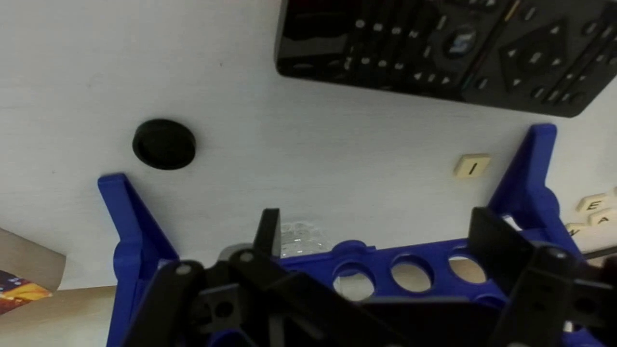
If the black remote were turned to face away from the black round cap at pixel column 164, row 144, which way would it face in the image, left or right?
(A) right
(B) left
A
To drag the black remote toward the centre of the photo, which way should it be pulled, left or right?
(A) left
(B) right
A
Pushing the black round cap at pixel column 164, row 144 from its right side in the image, would it travel toward the edge or the middle of the photo?
(A) the middle
(B) the edge
B
